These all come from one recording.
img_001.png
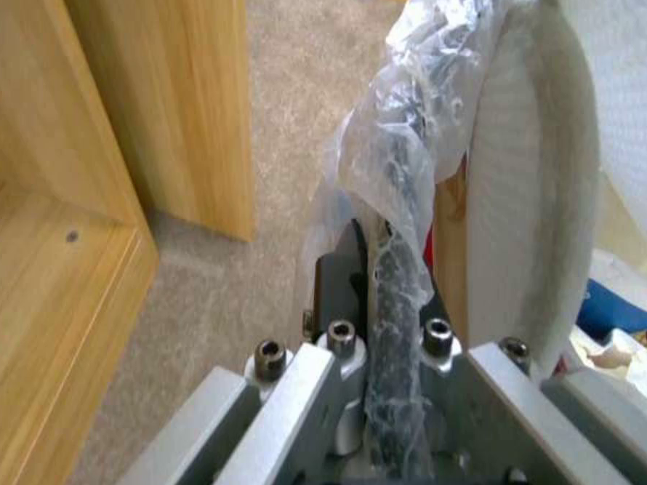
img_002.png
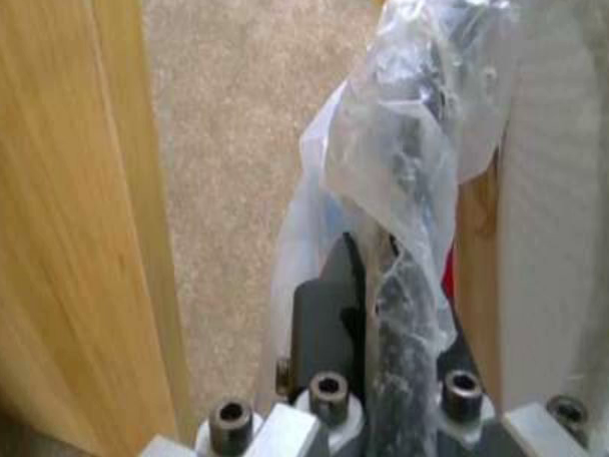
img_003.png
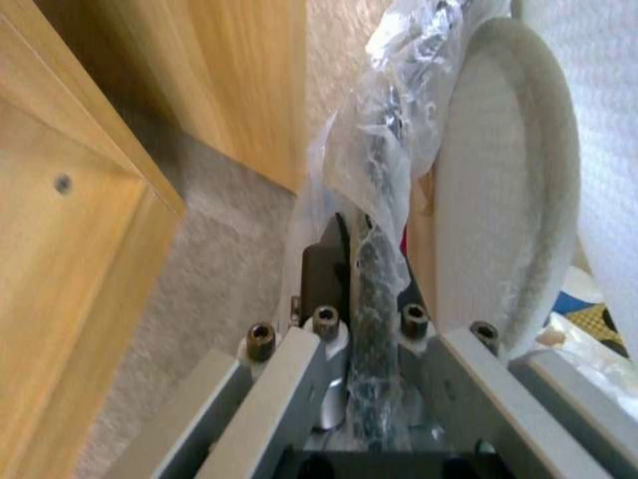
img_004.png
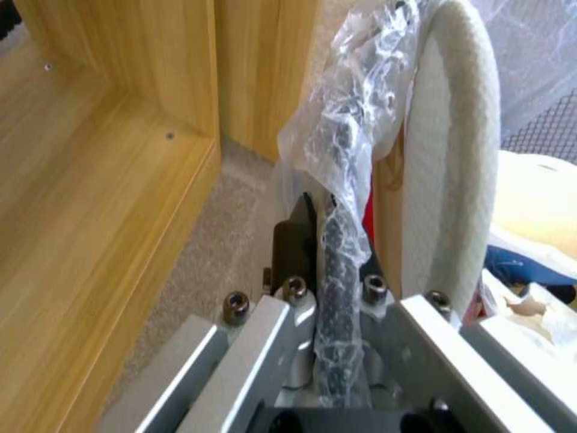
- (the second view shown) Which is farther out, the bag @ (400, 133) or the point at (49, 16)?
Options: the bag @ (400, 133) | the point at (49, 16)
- the point at (49, 16)
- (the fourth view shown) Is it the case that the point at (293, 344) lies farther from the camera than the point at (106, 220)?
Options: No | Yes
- No
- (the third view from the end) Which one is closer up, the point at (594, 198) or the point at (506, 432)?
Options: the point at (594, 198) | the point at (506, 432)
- the point at (506, 432)
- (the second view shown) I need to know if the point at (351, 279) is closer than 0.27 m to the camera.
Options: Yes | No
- Yes
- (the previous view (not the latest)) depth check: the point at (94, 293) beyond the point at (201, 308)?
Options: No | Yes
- No
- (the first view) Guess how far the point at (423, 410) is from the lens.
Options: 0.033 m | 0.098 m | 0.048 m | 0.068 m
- 0.098 m
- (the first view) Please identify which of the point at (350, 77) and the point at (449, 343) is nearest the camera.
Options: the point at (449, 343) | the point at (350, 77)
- the point at (449, 343)
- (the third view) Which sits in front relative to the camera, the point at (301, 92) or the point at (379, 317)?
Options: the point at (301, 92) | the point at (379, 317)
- the point at (379, 317)
